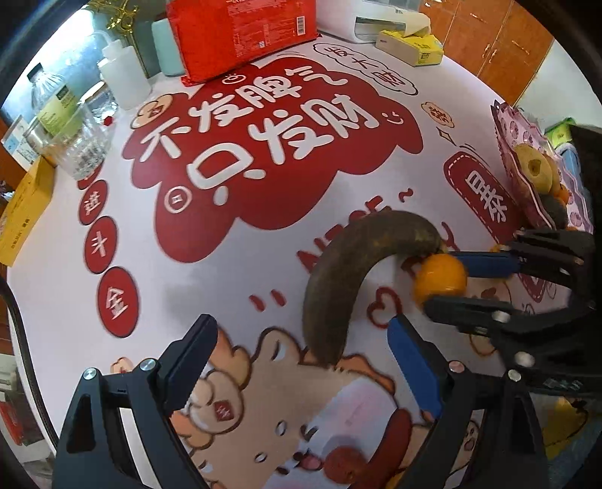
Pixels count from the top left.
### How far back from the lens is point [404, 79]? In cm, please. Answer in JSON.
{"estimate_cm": 27.1}

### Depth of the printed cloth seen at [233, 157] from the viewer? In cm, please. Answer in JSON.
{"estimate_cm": 19.7}

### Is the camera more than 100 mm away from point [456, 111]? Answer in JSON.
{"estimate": true}

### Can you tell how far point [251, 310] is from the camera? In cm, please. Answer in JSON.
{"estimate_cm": 15.4}

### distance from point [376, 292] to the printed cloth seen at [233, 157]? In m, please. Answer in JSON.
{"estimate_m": 0.171}

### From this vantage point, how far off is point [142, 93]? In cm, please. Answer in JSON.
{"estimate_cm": 23.7}

